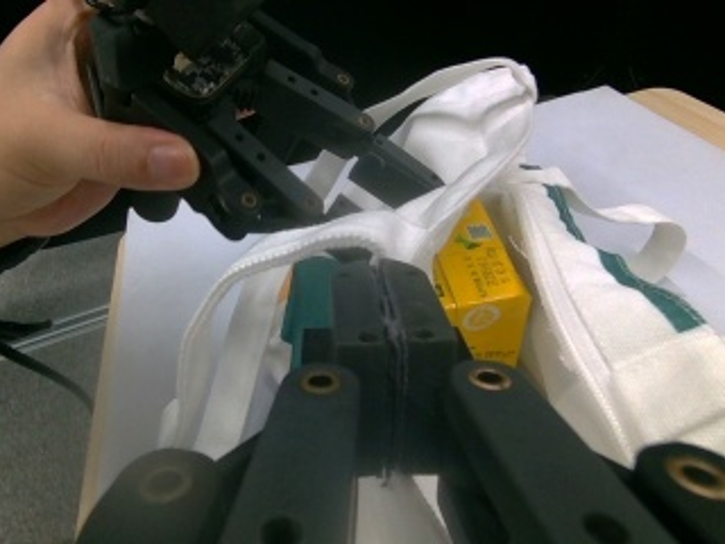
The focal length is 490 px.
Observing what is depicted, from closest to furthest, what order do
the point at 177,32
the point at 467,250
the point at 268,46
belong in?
the point at 177,32 → the point at 268,46 → the point at 467,250

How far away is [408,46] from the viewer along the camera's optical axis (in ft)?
2.915

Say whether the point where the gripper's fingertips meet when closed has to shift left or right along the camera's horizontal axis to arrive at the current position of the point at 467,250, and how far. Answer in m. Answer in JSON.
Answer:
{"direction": "right", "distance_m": 0.043}

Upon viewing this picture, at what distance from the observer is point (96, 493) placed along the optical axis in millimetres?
263

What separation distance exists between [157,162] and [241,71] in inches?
1.83

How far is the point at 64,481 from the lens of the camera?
100.4cm

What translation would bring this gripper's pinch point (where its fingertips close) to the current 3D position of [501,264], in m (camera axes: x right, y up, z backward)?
(0.055, 0.010, -0.093)

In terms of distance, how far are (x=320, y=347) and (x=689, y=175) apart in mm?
418

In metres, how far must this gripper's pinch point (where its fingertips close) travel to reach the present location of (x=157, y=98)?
0.105

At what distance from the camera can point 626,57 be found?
3.410ft

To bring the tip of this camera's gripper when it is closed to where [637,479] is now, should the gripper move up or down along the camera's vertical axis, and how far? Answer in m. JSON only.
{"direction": "down", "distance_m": 0.018}

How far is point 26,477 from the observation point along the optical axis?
1020 millimetres

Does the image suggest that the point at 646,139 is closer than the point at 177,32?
No

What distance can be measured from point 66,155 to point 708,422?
0.214 meters

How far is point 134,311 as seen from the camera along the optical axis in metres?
0.362

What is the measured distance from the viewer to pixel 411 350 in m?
0.078

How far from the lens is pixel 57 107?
164 mm

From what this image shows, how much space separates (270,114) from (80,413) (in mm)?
1196

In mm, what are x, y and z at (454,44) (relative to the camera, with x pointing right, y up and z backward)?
(168, 420, -916)

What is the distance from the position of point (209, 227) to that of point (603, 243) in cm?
30.9

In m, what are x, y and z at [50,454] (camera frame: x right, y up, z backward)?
(-0.698, -0.409, -1.053)

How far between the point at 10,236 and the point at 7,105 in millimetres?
68

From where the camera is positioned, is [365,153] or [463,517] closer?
[463,517]

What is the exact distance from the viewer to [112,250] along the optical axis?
1536mm

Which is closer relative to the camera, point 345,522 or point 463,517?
point 345,522

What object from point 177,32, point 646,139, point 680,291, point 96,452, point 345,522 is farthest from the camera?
point 646,139

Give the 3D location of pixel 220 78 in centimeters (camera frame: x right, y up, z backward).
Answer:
(-4.9, 6.7, -16.6)
